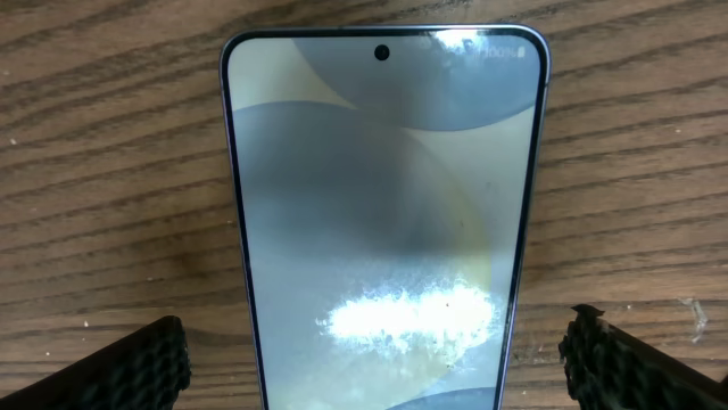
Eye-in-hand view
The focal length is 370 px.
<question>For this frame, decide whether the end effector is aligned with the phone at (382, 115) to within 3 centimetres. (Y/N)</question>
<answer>N</answer>
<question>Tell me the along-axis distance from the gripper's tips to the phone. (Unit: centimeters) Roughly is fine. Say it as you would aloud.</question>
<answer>Two centimetres</answer>
